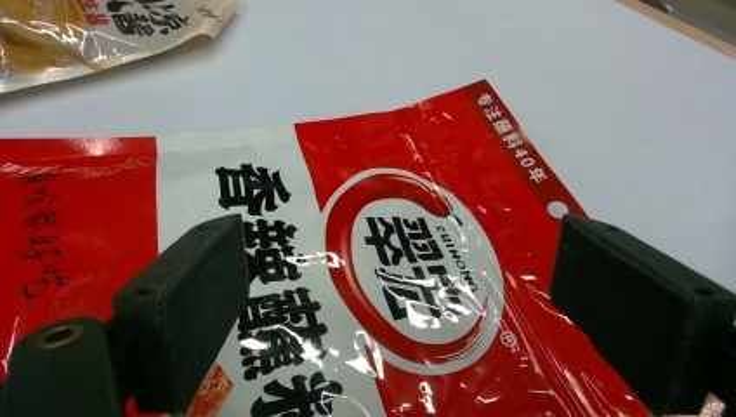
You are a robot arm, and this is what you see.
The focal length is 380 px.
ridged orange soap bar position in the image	No ridged orange soap bar visible
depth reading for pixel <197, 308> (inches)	3
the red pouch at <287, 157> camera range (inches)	6
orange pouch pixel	<105, 33>
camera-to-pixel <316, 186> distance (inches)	6
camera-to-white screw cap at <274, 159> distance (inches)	Not visible
